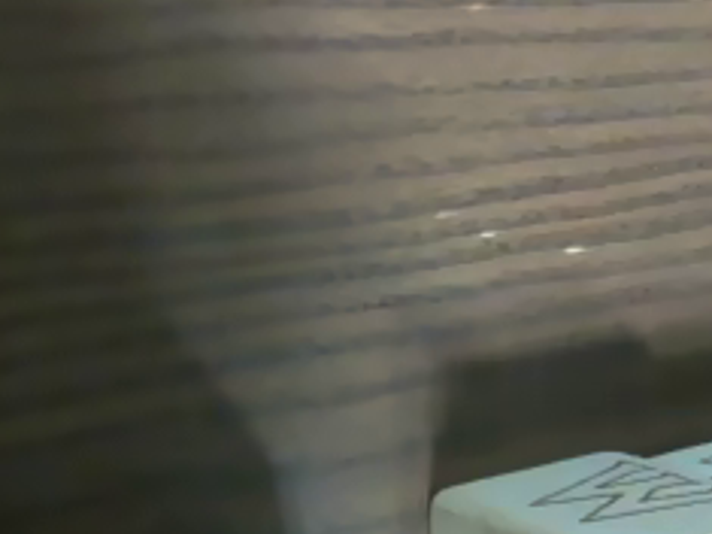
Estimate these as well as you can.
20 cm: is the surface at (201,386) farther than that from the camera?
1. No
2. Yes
1
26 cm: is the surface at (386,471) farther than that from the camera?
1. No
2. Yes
1
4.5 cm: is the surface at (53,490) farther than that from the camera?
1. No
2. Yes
2
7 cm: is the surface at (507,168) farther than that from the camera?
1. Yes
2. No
1
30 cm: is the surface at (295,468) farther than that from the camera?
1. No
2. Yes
1
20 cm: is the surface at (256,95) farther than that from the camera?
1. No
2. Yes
1
